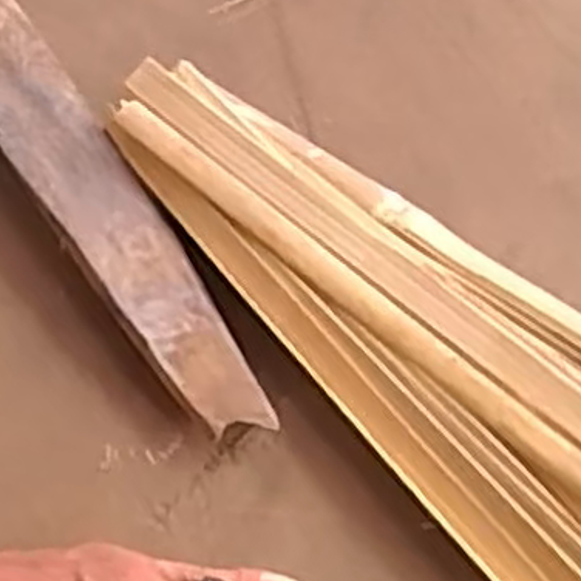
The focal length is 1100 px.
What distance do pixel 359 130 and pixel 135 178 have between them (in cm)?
13.1

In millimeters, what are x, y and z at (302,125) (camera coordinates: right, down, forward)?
(6, -94, 626)

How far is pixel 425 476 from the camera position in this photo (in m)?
0.516

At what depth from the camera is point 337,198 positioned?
0.579 m

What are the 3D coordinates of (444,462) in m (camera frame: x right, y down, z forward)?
(0.071, 0.078, 0.516)

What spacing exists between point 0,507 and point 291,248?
182 mm

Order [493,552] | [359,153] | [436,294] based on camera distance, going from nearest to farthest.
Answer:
[493,552], [436,294], [359,153]

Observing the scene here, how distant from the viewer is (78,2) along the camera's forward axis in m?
0.680

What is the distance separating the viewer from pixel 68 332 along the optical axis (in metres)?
0.564

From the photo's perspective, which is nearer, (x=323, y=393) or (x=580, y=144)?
(x=323, y=393)

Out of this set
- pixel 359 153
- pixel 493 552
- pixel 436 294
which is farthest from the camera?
pixel 359 153

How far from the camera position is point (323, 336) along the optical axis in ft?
1.773

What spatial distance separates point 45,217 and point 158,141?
7.0cm

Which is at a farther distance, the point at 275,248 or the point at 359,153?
the point at 359,153

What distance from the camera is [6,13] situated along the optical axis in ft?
2.122

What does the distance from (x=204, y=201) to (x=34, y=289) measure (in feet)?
0.319

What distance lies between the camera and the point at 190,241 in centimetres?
56.8

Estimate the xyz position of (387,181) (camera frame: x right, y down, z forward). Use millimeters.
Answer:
(54, -61, 611)

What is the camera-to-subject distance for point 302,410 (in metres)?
0.538

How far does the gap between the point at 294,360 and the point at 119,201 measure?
0.418 feet

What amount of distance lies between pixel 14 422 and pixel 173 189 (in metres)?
0.138

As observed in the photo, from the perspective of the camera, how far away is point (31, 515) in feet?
1.762
